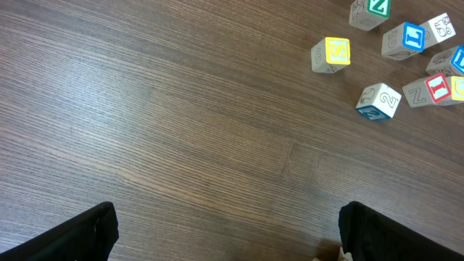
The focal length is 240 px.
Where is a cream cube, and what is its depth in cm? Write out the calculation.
Pixel: (379, 100)
Edges: (370, 119), (387, 85)
Size in pixels = √((387 - 370)² + (119 - 85)²) = 38 px
True size ≈ 4.2 cm
Distance = focal length · true size / size in pixels = 240 · 4.2 / 38 = 26.5 cm
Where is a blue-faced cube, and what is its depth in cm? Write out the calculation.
Pixel: (403, 43)
Edges: (402, 60), (404, 23)
Size in pixels = √((404 - 402)² + (60 - 23)²) = 37 px
True size ≈ 4.4 cm
Distance = focal length · true size / size in pixels = 240 · 4.4 / 37 = 28.5 cm
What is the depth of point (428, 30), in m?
0.28
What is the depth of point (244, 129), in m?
0.26
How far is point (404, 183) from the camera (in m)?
0.29
